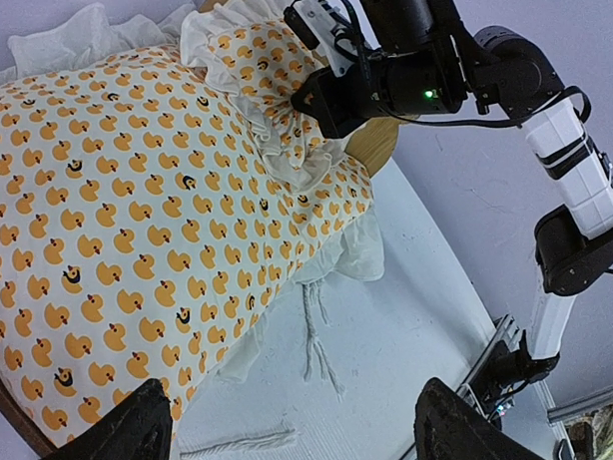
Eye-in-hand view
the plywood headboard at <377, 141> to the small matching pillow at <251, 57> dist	21.5 cm
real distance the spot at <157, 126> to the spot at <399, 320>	45.0 cm
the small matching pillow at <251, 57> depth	32.1 cm
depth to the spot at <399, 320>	52.4 cm
